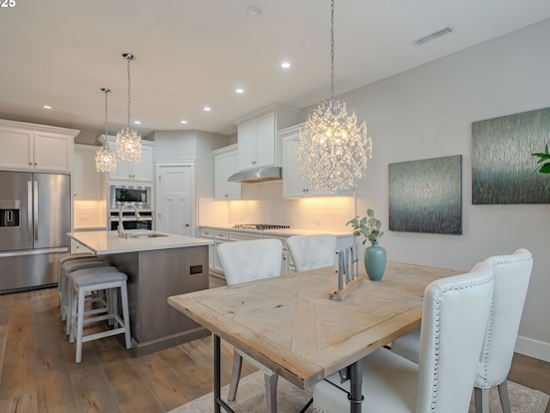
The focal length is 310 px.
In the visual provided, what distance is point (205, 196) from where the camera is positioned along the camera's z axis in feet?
20.2

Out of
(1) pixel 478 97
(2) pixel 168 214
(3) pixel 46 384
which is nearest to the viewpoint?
(3) pixel 46 384

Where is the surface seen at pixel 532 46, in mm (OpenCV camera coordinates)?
(2153, -1334, 2485)

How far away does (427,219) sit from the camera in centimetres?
313

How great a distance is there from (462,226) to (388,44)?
1857mm

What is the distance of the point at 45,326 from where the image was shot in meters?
3.42

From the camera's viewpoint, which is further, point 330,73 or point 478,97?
point 330,73

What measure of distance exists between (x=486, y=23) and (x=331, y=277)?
96.1 inches

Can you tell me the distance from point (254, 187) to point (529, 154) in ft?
13.3

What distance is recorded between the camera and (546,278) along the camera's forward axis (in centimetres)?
243

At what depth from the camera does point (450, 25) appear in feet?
8.23

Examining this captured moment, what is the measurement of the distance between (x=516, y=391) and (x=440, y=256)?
128 centimetres

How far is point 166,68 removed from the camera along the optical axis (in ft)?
11.2

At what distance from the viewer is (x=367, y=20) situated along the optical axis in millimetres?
2462

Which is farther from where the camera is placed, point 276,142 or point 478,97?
point 276,142

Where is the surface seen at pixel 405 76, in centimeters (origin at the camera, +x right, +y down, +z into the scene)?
(145, -144, 337)

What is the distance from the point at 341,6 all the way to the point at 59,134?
4.92m

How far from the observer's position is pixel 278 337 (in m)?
1.11

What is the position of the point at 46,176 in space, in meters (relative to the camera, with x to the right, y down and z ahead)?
(-3.57, -0.48, 5.03)

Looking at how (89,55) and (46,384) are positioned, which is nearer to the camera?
(46,384)

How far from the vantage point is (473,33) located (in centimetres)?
261

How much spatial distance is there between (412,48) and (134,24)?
2.47 metres

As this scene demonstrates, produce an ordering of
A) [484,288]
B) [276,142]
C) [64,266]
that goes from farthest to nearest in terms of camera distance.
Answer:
[276,142] > [64,266] > [484,288]
